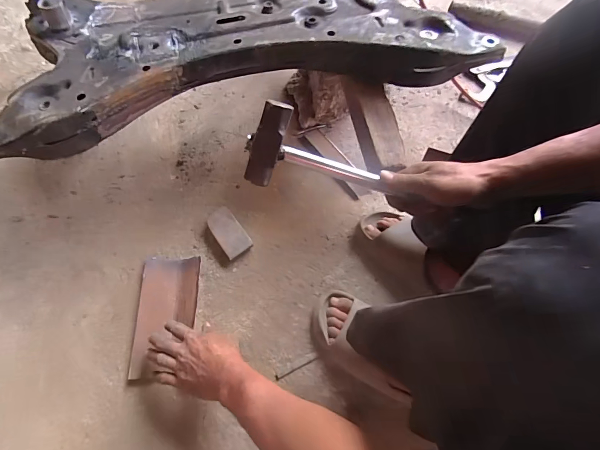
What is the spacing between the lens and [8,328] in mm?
546

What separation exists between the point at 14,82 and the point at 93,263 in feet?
1.81

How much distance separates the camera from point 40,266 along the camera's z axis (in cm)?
60.7

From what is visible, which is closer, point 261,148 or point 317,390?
point 261,148

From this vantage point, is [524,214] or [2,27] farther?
[2,27]

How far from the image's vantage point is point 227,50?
563 millimetres

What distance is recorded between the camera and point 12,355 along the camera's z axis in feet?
1.73

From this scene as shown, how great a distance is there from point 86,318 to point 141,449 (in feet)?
0.79

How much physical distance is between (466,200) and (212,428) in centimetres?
50.5

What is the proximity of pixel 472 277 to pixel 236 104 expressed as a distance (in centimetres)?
77.1

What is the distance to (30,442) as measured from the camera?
18.94 inches

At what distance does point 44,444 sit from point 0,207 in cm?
47.8

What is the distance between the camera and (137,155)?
0.75 meters

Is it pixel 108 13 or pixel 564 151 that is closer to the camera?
pixel 564 151

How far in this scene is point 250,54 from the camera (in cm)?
57.8

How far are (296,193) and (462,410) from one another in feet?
1.82

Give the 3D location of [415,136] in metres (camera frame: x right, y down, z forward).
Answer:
(0.282, -0.221, 0.880)

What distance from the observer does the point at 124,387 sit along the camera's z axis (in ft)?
1.76

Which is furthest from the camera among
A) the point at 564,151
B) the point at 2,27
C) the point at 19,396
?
the point at 2,27

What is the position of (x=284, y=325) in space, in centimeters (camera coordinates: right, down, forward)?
(-3.2, 18.6, 62.4)

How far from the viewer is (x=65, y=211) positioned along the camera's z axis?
0.67 metres

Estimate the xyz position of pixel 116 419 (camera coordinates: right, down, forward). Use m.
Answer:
(-0.302, 0.319, 0.523)

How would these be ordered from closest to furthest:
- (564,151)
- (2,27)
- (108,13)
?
(564,151) < (108,13) < (2,27)
